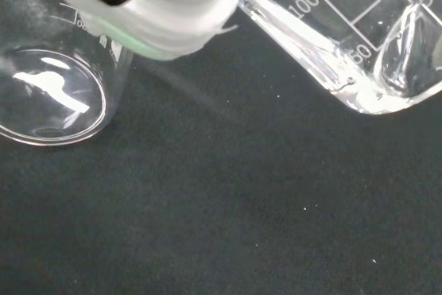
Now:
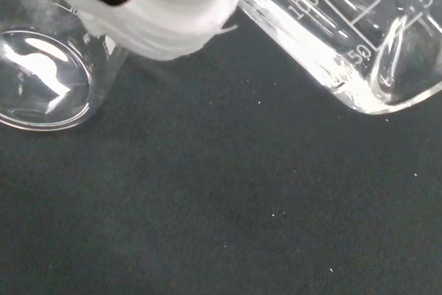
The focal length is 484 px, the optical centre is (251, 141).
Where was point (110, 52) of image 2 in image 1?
[117, 59]
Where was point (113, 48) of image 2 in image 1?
[119, 54]
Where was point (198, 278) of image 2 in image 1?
[231, 280]
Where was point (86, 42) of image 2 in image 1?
[94, 53]
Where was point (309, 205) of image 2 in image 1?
[343, 195]
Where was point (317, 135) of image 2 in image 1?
[343, 123]
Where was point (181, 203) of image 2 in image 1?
[206, 204]
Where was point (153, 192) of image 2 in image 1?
[176, 195]
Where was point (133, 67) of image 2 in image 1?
[145, 74]
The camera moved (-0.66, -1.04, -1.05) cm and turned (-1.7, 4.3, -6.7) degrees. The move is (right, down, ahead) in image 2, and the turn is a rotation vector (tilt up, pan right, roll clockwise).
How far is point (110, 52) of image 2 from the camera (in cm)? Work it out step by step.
Match in image 1: (117, 59)
Lens distortion: small
With the camera's turn undone = (117, 59) rotated by (1.7, -4.3, 6.7) degrees = (88, 24)
Parallax in y = 24 - 52 = -28 px
Pixels from centre = 24 - 141 = -117 px
Depth = (focal length * move down - pixels from centre * move ahead) / parallax = (484 * (-1.04) - (-117) * (-1.05)) / (-28) = (-503.36 - 122.85) / (-28) = -626.21 / (-28) = 22.4 cm
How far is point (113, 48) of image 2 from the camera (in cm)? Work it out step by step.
Match in image 1: (119, 54)
Lens distortion: small
With the camera's turn undone = (119, 54) rotated by (1.7, -4.3, 6.7) degrees = (91, 19)
Parallax in y = 19 - 48 = -29 px
Pixels from centre = 19 - 141 = -122 px
Depth = (focal length * move down - pixels from centre * move ahead) / parallax = (484 * (-1.04) - (-122) * (-1.05)) / (-29) = (-503.36 - 128.1) / (-29) = -631.46 / (-29) = 21.8 cm
